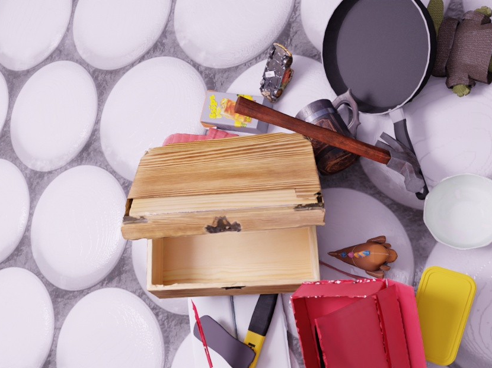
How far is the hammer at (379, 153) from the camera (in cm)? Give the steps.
Opposite edges: (238, 97), (426, 185)
True size across the line of sight ≈ 31.7 cm
Apparent size = √((426 - 238)² + (185 - 97)²) = 208 px
Focal length ≈ 540 px
Depth = focal length · true size / apparent size = 540 · 31.7 / 208 = 82.3 cm
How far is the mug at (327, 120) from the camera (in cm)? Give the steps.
Opposite edges: (317, 100), (346, 168)
True size across the line of sight ≈ 12.7 cm
Apparent size = √((346 - 317)² + (168 - 100)²) = 74 px
Depth = focal length · true size / apparent size = 540 · 12.7 / 74 = 92.7 cm
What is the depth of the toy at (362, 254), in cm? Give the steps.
Opposite edges: (329, 251), (382, 278)
True size across the line of sight ≈ 9.6 cm
Apparent size = √((382 - 329)² + (278 - 251)²) = 59 px
Depth = focal length · true size / apparent size = 540 · 9.6 / 59 = 87.9 cm
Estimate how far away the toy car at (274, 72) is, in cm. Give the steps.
Opposite edges: (285, 47), (269, 102)
True size across the line of sight ≈ 10.7 cm
Apparent size = √((285 - 269)² + (102 - 47)²) = 57 px
Depth = focal length · true size / apparent size = 540 · 10.7 / 57 = 101.4 cm
